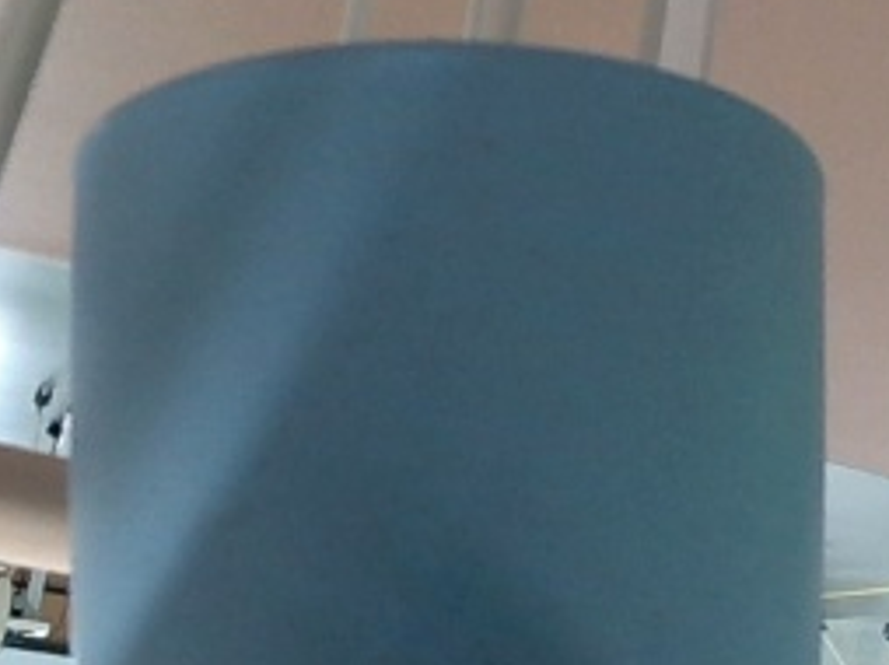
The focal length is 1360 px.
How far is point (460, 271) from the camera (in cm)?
9.8
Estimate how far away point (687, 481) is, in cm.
10.5
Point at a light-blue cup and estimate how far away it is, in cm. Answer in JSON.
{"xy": [453, 649], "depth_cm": 9.9}
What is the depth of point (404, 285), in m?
0.098
